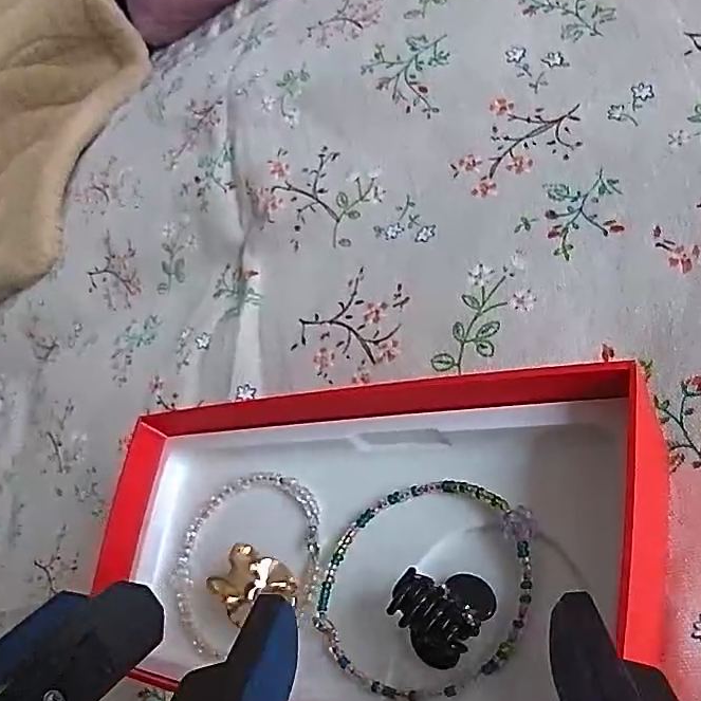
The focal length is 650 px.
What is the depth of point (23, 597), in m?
0.32
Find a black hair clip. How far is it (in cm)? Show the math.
Location: (438, 616)
Edge pixels: (397, 581), (473, 635)
Span in pixels = sqrt((473 - 397)**2 + (635 - 581)**2) = 93 px
Physical span ~ 2.3 cm
Distance = focal length * physical span / span in pixels = 650 * 2.3 / 93 = 16.1 cm
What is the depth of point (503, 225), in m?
0.25
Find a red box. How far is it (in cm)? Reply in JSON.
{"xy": [638, 621], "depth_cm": 13.2}
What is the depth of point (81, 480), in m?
0.33
